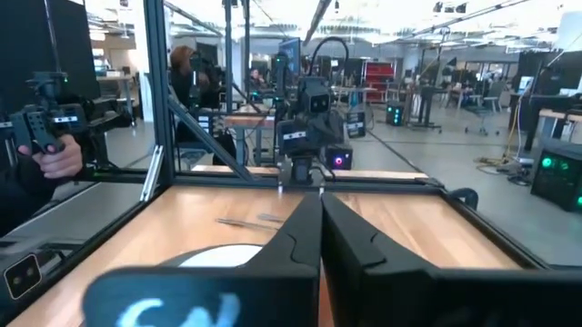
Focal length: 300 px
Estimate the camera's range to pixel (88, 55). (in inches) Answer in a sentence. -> In this image, the depth of pixel (88, 55) is roughly 130 in.
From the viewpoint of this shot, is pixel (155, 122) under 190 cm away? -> yep
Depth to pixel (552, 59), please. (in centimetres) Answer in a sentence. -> In camera coordinates, pixel (552, 59) has a depth of 315 cm.
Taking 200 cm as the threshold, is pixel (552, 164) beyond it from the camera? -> yep
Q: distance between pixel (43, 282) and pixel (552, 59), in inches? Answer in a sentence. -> Between pixel (43, 282) and pixel (552, 59), the distance is 172 in.
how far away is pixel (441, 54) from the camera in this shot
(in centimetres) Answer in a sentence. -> Pixel (441, 54) is at a depth of 463 cm.
